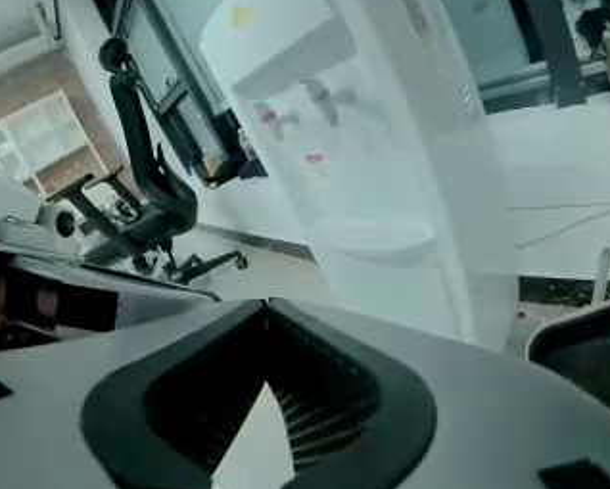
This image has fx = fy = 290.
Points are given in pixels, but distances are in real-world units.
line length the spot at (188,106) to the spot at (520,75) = 2004mm
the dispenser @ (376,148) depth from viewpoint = 354mm
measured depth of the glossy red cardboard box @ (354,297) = No glossy red cardboard box in this image
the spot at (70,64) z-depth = 2196mm
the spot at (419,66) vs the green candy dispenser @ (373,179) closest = Green candy dispenser not visible
